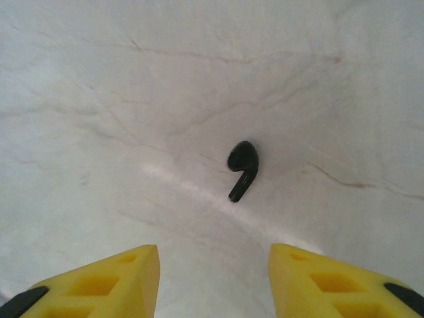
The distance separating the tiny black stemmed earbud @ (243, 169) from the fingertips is 4.6 centimeters.
